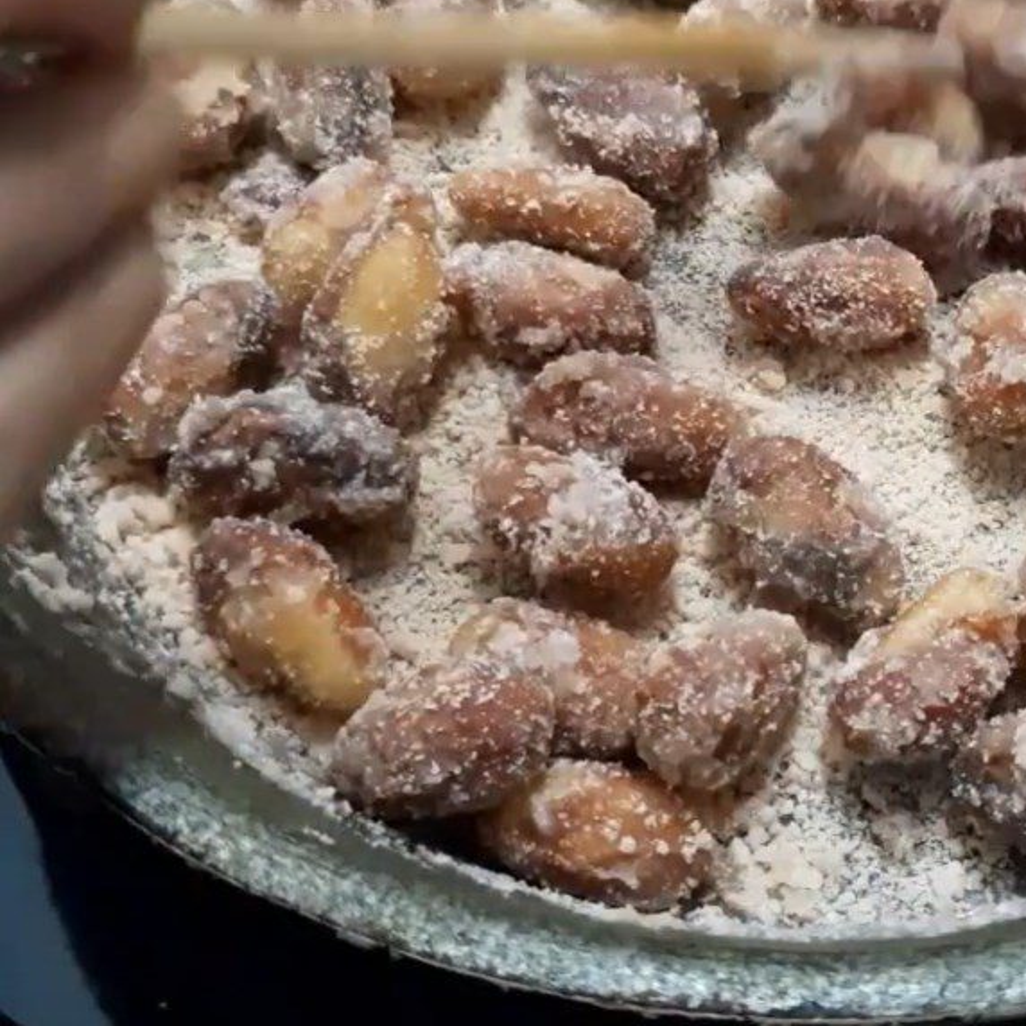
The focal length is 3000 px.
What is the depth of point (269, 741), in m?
0.313
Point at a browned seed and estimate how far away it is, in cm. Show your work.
Location: (381, 311)
Opposite edges: (359, 404), (411, 185)
Span in pixels = √((411 − 359)² + (404 − 185)²) = 225 px
True span ≈ 2.5 cm
Depth = focal length × true span ÷ span in pixels = 3000 × 2.5 ÷ 225 = 33.3 cm
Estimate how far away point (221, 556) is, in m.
0.317
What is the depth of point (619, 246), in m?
0.354
